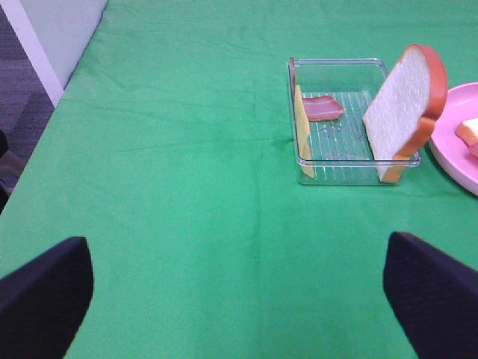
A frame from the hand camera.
Which side, right or left, should the arm veer to avoid clipping the plate at x=450, y=151?
left
In a per-half count of items, which half's total, left or right, does the bacon at x=321, y=108 add to?
right
If the image were mirrored left to right before planning, on which side, right or left, would the bacon at x=321, y=108 appear?
left
